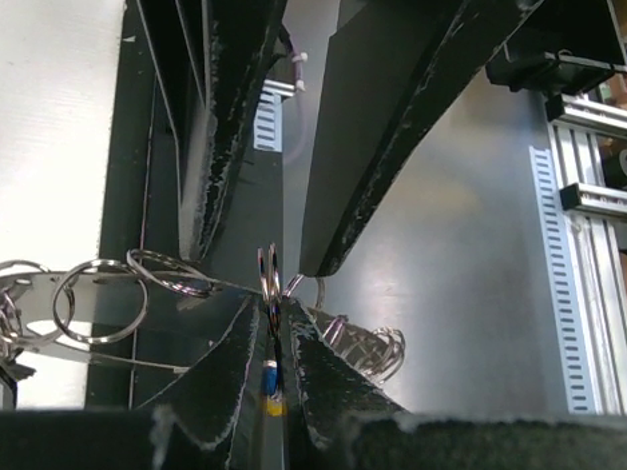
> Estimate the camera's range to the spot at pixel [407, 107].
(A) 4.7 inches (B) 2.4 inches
A
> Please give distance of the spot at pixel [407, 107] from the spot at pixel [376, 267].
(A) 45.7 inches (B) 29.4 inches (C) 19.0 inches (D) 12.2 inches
C
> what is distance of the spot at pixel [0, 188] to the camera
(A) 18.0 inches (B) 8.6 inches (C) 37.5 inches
A
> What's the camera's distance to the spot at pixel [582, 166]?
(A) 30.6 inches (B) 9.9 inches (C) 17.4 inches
A
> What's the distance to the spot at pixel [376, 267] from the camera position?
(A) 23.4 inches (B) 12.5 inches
A
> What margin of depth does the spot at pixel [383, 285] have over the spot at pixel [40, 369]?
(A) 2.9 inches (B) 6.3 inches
B
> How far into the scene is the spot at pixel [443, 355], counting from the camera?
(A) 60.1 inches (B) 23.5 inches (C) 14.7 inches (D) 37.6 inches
B
